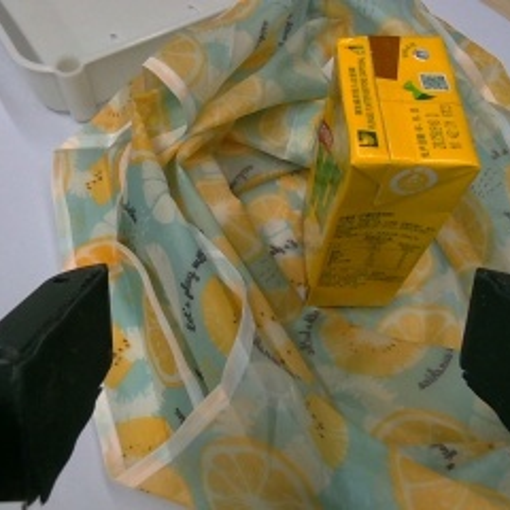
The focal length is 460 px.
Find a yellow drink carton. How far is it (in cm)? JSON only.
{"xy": [396, 164], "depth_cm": 14.1}
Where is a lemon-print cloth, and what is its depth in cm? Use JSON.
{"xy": [281, 404], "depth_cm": 15.4}
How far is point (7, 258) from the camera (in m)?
0.237
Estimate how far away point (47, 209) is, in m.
0.252
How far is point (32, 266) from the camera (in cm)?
23.4
